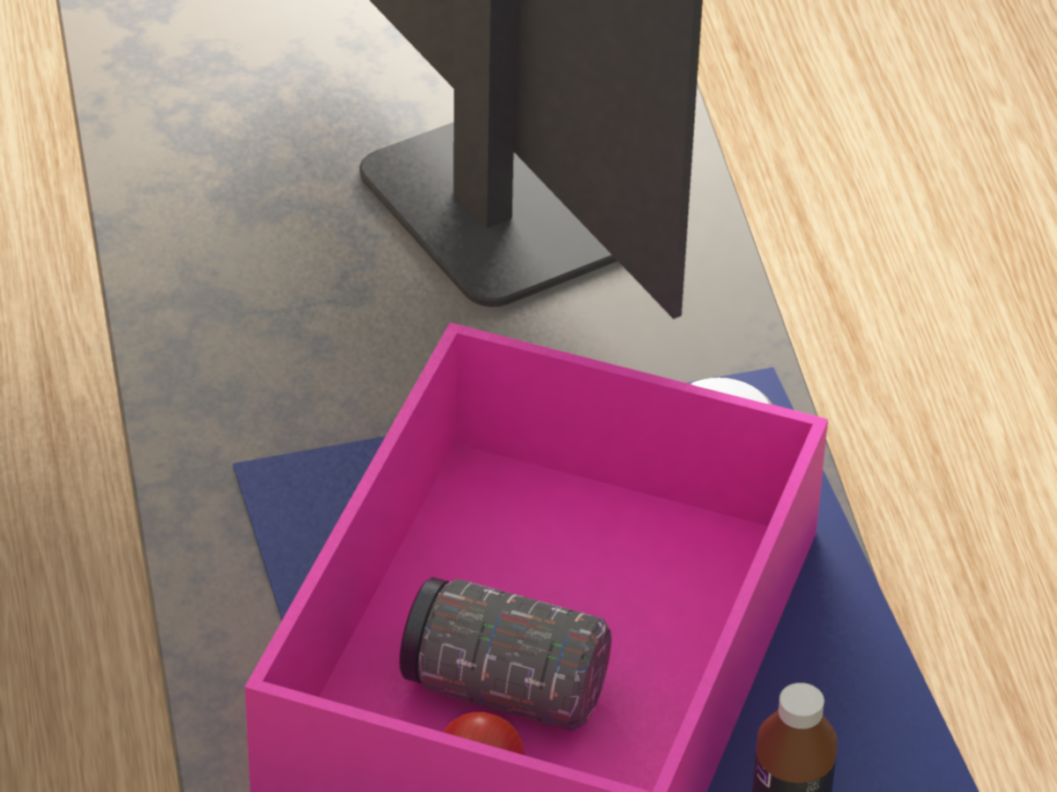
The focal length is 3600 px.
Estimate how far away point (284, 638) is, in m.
2.496
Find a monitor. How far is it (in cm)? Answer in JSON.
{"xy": [550, 143], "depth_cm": 289.3}
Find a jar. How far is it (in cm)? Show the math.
Position in the image: (506, 652)
Edge pixels: (405, 624), (604, 679)
Span in the image = √((604 − 405)² + (679 − 624)²) = 206 px
True span ≈ 14.9 cm
Distance from the camera = focal length × true span ÷ span in the image = 3600 × 14.9 ÷ 206 = 260.4 cm
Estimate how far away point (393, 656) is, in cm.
264.5
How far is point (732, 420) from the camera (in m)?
2.691
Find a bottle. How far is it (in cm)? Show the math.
Position in the image: (796, 744)
Edge pixels: (757, 735), (837, 743)
Span in the image = √((837 − 757)² + (743 − 735)²) = 80 px
True span ≈ 5.5 cm
Distance from the camera = focal length × true span ÷ span in the image = 3600 × 5.5 ÷ 80 = 247.5 cm
